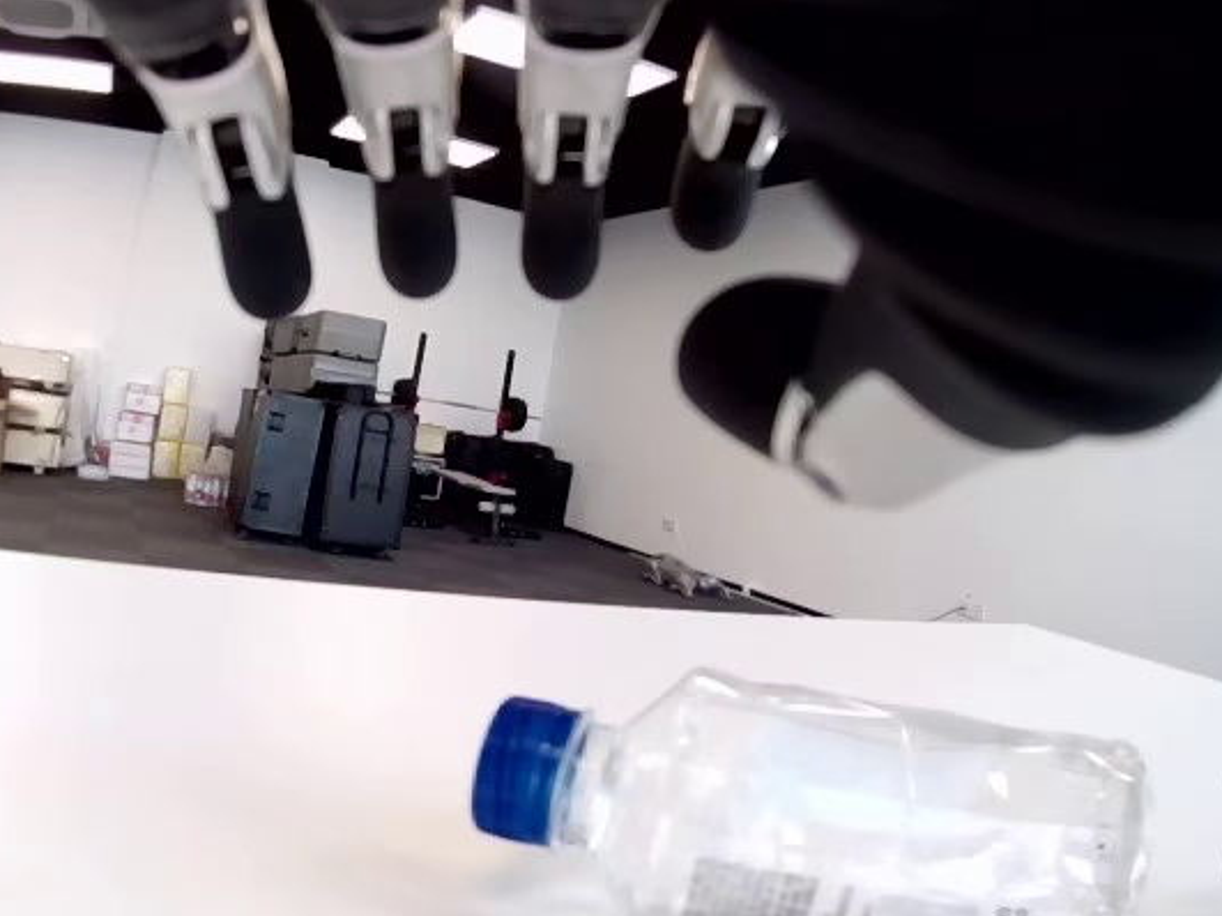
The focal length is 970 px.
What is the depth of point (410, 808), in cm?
23.9
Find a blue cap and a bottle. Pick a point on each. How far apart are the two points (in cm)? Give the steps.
Blue cap: pixel (528, 733), depth ~ 18.4 cm
Bottle: pixel (769, 825), depth ~ 15.5 cm
Difference across the image ~ 4.3 cm
Depth difference = 18.4 - 15.5 = 2.9 cm
Total distance = sqrt(difference across the image**2 + depth difference**2) = sqrt(4.3**2 + 2.9**2) = 5.2 cm
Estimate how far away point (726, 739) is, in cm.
16.5
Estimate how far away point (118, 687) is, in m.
0.286
